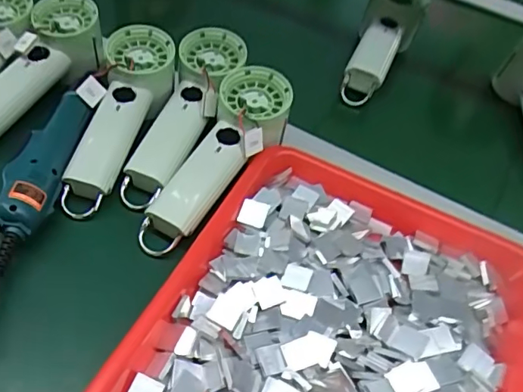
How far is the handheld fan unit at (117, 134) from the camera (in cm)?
44.4
